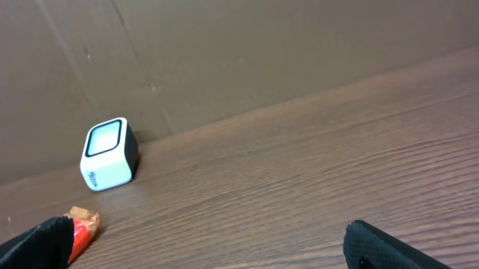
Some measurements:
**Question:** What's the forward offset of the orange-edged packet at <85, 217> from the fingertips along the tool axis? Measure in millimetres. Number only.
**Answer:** 268

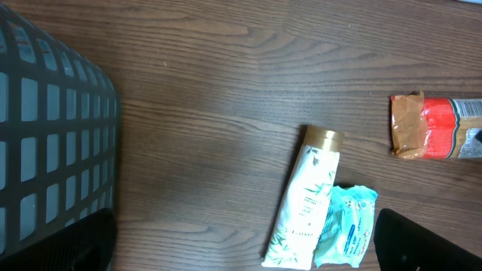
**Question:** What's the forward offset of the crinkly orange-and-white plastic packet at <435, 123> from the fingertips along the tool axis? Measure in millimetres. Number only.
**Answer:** 234

